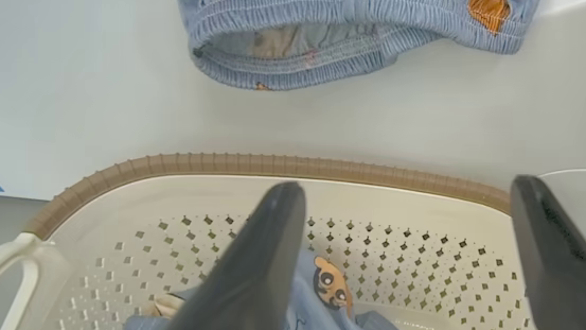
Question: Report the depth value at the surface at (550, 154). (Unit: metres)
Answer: I'd say 0.305 m.

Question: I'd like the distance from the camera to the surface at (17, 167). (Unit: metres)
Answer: I'd say 0.399 m.

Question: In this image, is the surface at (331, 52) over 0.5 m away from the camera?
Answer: No

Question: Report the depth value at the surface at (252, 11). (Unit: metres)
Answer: Looks like 0.210 m.

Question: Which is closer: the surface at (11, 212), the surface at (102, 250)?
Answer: Going with the surface at (102, 250).

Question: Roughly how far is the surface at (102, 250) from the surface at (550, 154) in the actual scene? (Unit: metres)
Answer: 0.269 m or so.

